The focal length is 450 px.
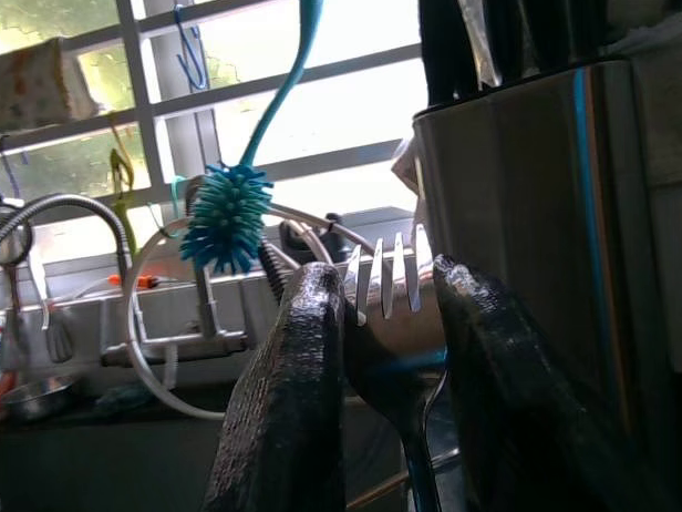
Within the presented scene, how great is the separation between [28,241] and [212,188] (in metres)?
0.38

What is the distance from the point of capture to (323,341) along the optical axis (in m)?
0.07

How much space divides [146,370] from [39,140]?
1.125 feet

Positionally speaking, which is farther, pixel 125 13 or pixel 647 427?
pixel 125 13

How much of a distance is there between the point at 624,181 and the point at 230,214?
25.3 cm

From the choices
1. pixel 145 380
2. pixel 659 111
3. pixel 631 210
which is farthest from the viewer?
pixel 145 380

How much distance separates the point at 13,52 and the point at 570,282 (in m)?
0.69

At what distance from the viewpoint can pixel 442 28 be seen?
0.25 metres

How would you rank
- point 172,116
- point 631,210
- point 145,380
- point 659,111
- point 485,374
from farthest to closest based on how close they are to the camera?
point 172,116
point 145,380
point 659,111
point 631,210
point 485,374

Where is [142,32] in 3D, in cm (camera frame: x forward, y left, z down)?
(54.1, 24.8, -27.9)

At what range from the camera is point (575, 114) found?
20.4 centimetres

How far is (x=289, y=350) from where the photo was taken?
67 mm

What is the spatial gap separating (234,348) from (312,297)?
0.44m

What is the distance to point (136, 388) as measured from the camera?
53.2cm

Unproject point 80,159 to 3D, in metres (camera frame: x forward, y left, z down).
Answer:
(0.585, 0.350, -0.130)

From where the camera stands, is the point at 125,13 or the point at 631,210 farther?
the point at 125,13

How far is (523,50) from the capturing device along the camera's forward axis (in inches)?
10.00

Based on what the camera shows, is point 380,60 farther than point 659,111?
Yes

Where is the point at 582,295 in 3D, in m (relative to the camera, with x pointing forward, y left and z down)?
(0.212, -0.116, 0.019)

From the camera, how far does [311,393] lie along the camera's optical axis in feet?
0.20

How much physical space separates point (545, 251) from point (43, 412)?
601mm

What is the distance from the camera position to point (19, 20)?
1.998ft

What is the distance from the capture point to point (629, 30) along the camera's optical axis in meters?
0.32
